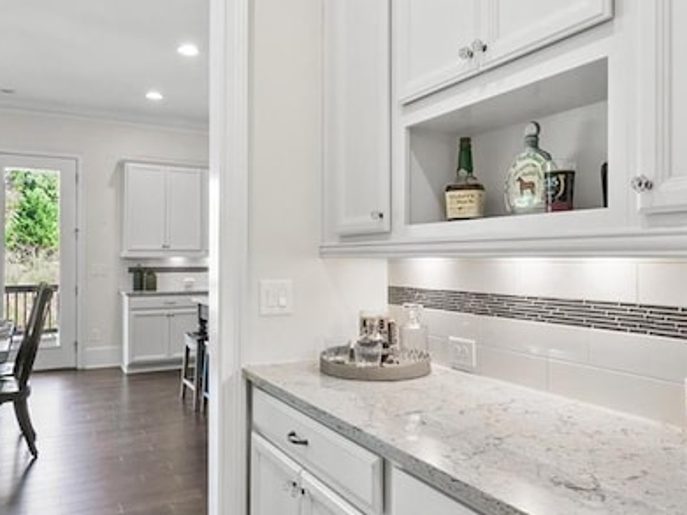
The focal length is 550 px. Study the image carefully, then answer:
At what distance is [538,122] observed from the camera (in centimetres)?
162

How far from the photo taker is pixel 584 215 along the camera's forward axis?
45.1 inches

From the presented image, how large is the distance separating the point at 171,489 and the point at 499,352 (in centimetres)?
213

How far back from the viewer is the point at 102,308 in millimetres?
6155

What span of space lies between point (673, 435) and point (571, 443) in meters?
0.25

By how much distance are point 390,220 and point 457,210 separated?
0.71 ft

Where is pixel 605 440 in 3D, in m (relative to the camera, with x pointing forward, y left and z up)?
(1.20, -0.57, -0.40)

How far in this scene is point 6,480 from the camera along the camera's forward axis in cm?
308

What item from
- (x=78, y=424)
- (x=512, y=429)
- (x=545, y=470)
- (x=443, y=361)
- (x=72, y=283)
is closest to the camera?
(x=545, y=470)

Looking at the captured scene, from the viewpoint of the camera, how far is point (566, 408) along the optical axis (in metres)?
1.45

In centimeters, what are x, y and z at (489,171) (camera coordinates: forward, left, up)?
(180, -48, 28)

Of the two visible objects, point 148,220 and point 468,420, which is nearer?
point 468,420

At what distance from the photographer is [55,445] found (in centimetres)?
364

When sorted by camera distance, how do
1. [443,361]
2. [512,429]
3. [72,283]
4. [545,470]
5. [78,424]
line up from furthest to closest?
[72,283] → [78,424] → [443,361] → [512,429] → [545,470]

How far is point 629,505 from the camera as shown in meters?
0.89

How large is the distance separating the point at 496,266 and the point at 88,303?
5454mm

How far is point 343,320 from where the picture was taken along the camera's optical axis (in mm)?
2160

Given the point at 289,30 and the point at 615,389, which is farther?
the point at 289,30

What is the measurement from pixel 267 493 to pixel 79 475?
1.93m

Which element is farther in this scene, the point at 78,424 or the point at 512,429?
the point at 78,424

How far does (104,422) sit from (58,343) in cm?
224

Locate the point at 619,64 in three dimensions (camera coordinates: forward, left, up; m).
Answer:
(1.06, -0.53, 0.37)

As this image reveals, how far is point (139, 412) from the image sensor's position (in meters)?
4.41
